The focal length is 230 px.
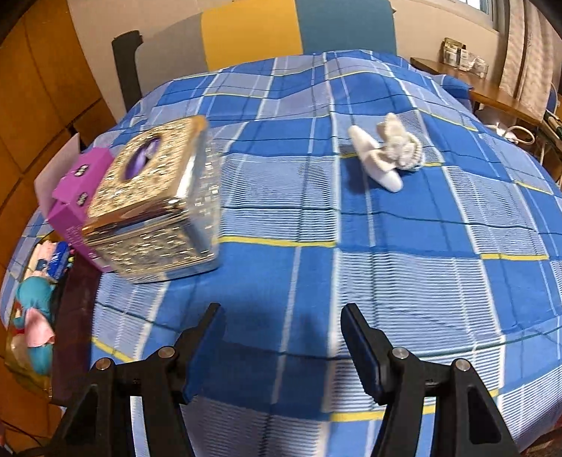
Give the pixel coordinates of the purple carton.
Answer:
(74, 205)

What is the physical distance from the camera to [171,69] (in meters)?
0.740

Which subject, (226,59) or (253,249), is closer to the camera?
(253,249)

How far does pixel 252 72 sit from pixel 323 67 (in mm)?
234

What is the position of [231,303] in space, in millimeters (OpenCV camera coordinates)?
(-45, 68, 197)

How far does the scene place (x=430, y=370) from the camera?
2.33 inches

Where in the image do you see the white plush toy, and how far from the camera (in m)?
[388,155], 0.228 m

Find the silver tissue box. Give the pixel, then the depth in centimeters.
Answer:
(153, 205), 15.0 centimeters

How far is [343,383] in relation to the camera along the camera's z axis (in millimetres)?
140

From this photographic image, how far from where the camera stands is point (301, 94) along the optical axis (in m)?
0.502

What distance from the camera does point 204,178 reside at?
20.3cm

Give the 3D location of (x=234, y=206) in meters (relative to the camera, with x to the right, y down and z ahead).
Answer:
(-0.056, -0.027, 0.274)

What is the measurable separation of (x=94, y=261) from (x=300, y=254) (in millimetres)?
256

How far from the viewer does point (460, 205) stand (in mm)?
234

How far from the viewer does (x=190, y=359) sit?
0.067m

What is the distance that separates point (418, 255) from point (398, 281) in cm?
4.1

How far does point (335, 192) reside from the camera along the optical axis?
269 mm

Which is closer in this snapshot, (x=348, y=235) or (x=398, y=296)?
(x=398, y=296)

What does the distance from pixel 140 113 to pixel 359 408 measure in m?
0.964
